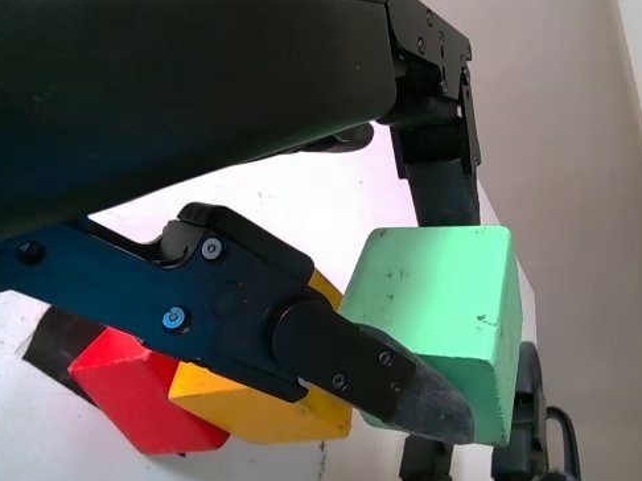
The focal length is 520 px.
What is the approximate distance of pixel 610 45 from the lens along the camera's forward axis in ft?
1.581

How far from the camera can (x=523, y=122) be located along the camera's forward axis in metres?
0.561

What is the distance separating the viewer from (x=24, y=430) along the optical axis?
17.6 cm

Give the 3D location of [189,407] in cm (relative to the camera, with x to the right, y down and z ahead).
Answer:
(-4.4, 5.6, 17.7)

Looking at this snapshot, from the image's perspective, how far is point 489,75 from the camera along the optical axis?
530mm

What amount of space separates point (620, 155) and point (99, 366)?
583 mm

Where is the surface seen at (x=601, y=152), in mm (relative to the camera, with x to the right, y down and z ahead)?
(321, -100, 570)

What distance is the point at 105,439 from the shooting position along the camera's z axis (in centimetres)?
20.1

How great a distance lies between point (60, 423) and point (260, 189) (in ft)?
0.496

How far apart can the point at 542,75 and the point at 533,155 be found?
10.3cm

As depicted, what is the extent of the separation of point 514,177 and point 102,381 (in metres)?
0.548

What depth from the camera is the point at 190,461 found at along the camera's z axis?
0.236m

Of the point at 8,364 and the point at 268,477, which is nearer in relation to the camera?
the point at 8,364

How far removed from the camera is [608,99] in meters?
0.522

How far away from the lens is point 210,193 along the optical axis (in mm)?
258

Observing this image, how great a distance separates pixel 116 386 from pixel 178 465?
0.213 ft

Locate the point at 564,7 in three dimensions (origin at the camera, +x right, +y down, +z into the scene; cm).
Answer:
(22.8, -21.8, 46.3)

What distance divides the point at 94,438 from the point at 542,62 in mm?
504

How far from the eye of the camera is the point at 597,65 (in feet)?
1.632
